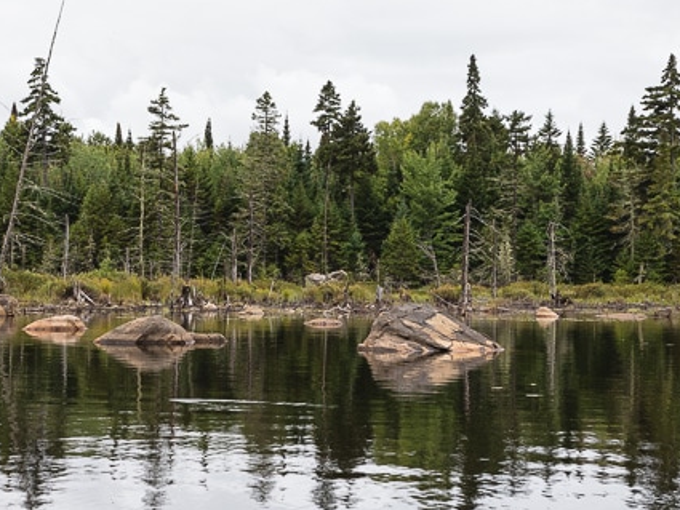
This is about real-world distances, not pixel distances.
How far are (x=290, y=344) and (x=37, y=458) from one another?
2354 centimetres

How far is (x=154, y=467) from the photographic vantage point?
12.3 meters

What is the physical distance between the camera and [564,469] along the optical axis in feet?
43.0

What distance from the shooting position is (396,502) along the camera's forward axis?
1079 centimetres

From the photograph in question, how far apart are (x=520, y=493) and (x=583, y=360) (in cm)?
2050

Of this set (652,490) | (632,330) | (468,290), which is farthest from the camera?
(468,290)

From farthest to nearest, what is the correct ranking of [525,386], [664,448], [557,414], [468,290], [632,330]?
1. [468,290]
2. [632,330]
3. [525,386]
4. [557,414]
5. [664,448]

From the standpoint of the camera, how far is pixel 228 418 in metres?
16.8

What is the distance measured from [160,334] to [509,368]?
1278 cm

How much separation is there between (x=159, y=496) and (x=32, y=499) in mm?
1485

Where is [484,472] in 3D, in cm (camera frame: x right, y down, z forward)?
(195, 297, 1262)

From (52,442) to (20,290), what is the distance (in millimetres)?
49968

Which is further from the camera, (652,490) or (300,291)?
(300,291)

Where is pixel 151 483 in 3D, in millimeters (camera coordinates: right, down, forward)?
(-2406, 2920, 11400)

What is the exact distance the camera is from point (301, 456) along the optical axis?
13.4 meters

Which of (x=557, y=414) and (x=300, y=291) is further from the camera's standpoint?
(x=300, y=291)

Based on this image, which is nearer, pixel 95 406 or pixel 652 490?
pixel 652 490

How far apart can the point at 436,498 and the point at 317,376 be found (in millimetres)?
13298

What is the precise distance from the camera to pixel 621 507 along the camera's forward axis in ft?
36.2

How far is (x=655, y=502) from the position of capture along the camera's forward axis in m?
11.3

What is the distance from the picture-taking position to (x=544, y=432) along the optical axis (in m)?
16.2

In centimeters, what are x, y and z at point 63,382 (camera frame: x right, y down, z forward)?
(-648, 301, 2076)

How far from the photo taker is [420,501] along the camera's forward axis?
1091cm
